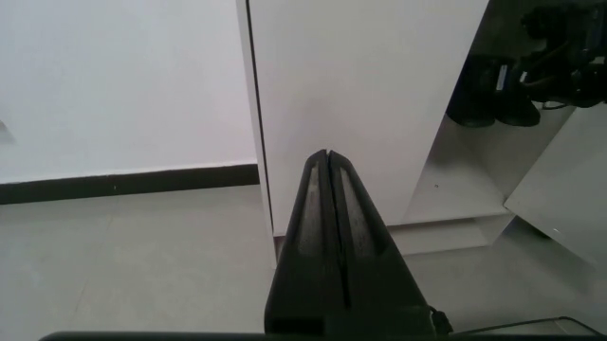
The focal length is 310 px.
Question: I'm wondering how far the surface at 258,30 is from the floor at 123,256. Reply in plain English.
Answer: It's about 67.0 cm.

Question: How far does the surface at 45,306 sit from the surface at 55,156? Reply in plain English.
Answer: Around 35.4 cm, point to point.

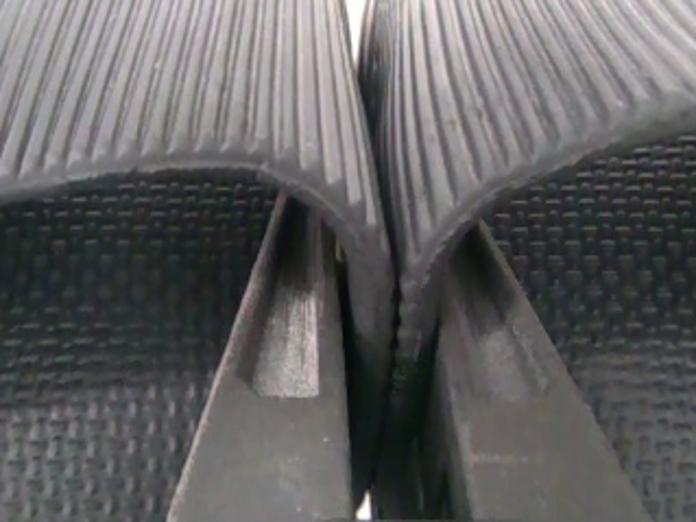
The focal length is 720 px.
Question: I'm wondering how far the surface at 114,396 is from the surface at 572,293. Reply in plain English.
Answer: It's about 7.1 cm.

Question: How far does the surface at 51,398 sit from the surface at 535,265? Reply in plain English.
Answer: Around 7.5 cm, point to point.

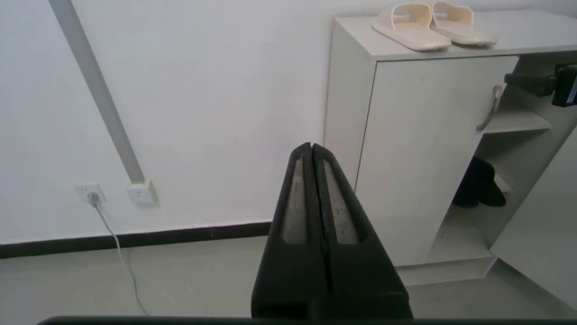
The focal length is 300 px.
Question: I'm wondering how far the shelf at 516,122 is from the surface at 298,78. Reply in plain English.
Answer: It's about 61.0 cm.

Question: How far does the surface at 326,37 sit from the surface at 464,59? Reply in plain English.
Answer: Around 36.7 cm, point to point.

